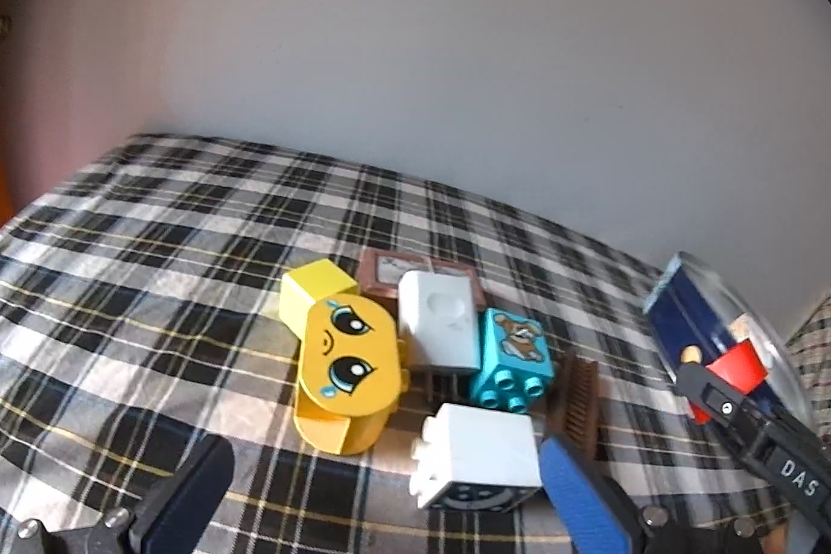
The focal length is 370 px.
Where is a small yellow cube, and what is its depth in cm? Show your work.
Location: (317, 281)
Opposite edges: (279, 317), (339, 268)
Size in pixels = √((339 - 279)² + (317 - 268)²) = 77 px
Actual size ≈ 3.8 cm
Distance = focal length · actual size / size in pixels = 370 · 3.8 / 77 = 18.3 cm
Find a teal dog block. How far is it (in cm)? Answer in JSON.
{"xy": [515, 376], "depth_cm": 16.0}
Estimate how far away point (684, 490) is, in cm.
16.3
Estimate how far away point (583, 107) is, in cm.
30.7
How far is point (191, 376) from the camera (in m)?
0.148
